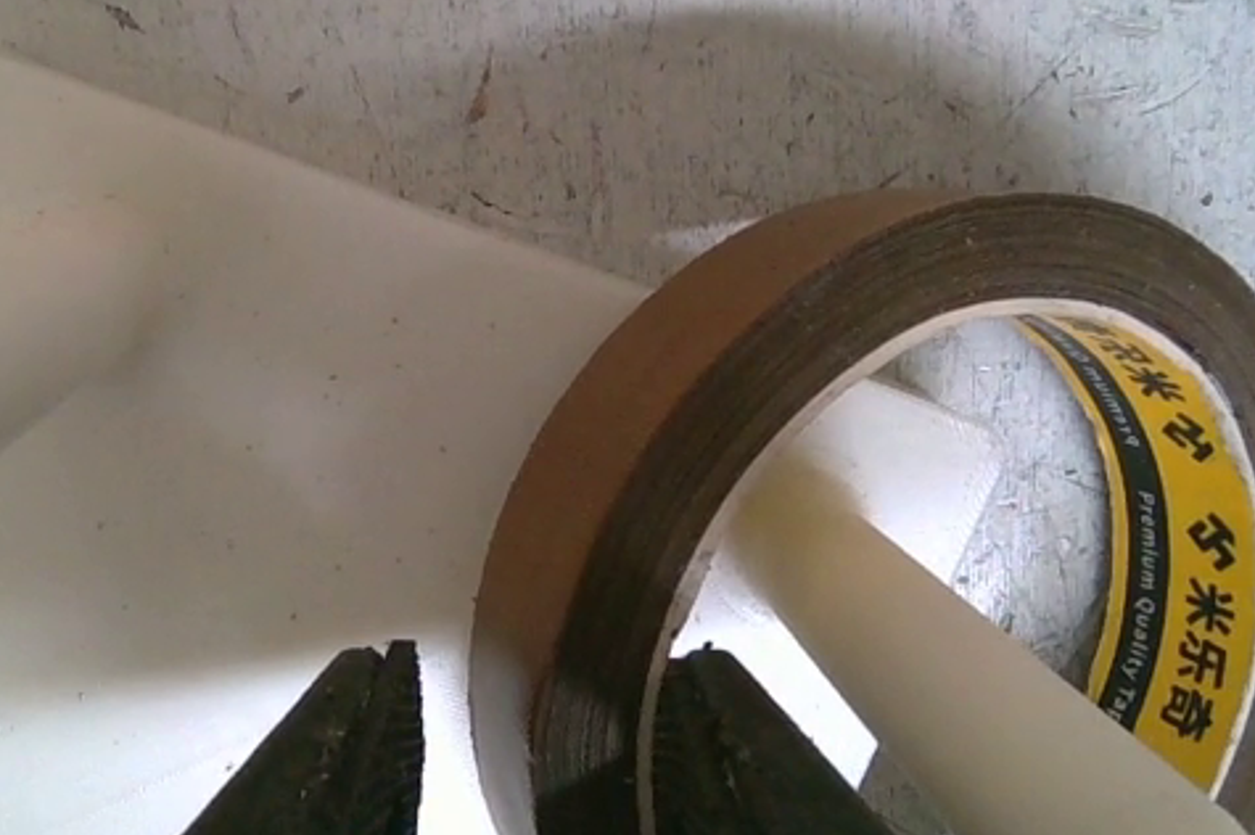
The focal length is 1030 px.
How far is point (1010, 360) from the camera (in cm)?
13.0
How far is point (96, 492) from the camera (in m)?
0.108
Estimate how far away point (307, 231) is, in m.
0.104
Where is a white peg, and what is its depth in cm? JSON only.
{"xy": [947, 677], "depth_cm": 7.7}
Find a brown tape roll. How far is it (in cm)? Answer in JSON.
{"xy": [844, 334], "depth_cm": 9.0}
